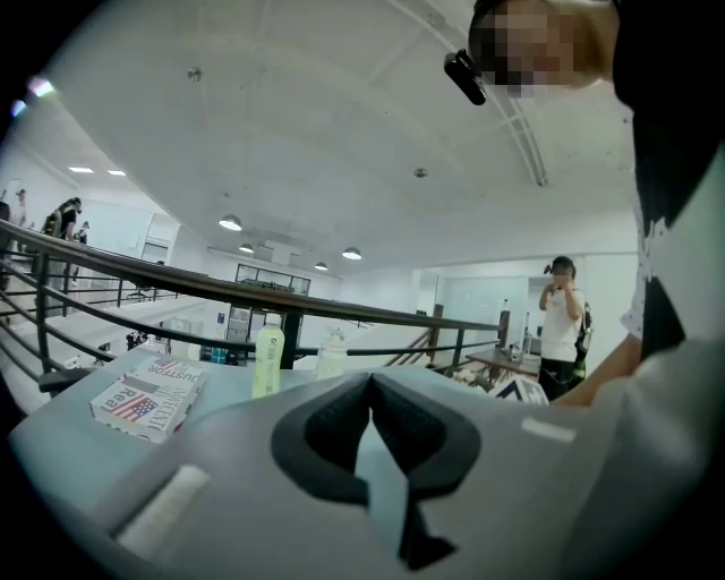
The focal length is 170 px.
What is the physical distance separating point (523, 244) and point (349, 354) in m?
3.31

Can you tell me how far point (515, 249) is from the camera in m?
2.40

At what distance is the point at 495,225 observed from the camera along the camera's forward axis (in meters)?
2.71

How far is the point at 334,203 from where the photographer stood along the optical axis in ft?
13.99

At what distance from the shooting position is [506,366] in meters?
1.07

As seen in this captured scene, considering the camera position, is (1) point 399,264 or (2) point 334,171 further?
(1) point 399,264

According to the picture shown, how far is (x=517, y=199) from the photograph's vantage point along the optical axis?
235.9cm

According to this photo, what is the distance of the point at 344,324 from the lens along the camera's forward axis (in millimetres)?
6525

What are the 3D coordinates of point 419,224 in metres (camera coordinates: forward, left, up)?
(4.224, -1.367, 1.691)

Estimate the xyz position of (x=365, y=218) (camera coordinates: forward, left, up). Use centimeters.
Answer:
(484.6, 6.3, 211.4)

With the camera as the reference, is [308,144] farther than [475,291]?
No

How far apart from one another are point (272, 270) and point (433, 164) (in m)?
6.09

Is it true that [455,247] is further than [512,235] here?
Yes

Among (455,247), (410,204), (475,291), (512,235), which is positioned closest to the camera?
(512,235)

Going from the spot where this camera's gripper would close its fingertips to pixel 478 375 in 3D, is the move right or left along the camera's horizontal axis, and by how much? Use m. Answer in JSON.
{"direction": "right", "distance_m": 0.808}

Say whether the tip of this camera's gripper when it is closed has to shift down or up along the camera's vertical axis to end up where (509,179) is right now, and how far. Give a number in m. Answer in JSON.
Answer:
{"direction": "up", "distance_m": 2.114}

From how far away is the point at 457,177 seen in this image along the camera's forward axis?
273.3 cm

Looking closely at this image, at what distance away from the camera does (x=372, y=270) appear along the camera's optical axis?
5.63 m

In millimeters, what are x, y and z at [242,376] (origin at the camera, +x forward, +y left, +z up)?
(418, 376, -265)

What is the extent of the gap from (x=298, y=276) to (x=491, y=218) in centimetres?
628.5

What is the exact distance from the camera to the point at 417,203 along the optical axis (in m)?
3.82

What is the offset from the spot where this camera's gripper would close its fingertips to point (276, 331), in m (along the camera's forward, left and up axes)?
(0.243, 0.211, -0.041)

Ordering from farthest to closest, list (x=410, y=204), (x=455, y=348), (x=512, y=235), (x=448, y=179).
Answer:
(x=410, y=204), (x=448, y=179), (x=512, y=235), (x=455, y=348)

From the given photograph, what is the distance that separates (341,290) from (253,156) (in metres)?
5.18

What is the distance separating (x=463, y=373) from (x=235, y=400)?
126.9cm

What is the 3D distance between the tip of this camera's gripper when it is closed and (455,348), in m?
1.62

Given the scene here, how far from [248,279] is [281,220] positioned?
2.49 metres
